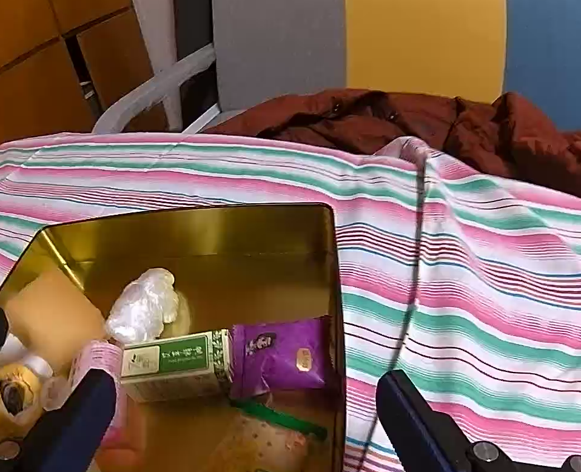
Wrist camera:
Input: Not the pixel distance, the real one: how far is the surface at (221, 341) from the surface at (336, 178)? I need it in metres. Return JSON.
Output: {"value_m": 0.233}
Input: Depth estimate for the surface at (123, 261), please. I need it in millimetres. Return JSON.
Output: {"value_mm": 322}
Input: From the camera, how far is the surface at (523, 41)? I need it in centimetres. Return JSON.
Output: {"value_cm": 62.8}
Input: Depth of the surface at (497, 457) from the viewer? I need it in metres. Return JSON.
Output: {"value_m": 0.067}
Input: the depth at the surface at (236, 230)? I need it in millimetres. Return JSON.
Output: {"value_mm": 297}
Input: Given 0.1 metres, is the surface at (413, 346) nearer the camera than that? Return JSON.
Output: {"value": false}
